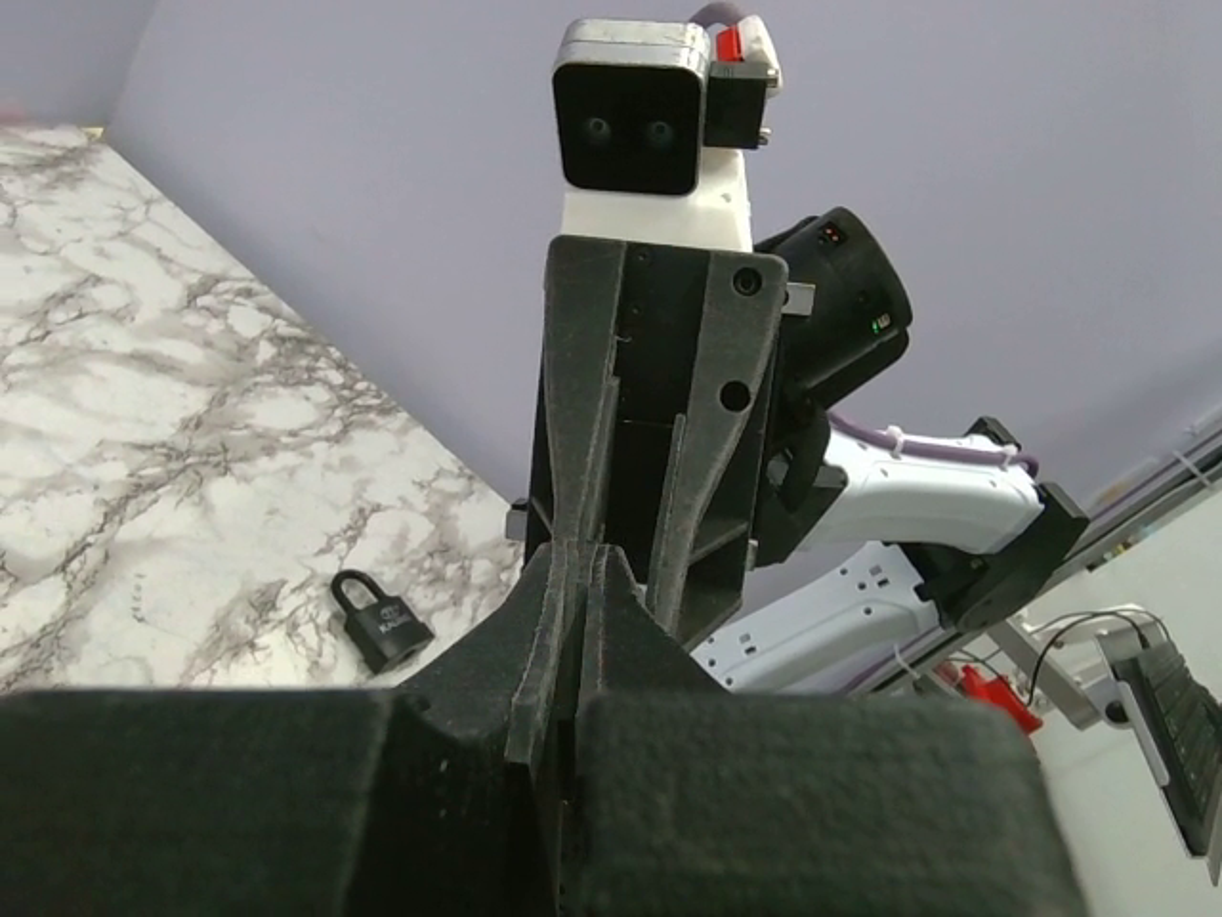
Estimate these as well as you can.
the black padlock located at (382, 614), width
4.6 cm

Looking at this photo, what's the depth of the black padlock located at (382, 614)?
58.6 cm

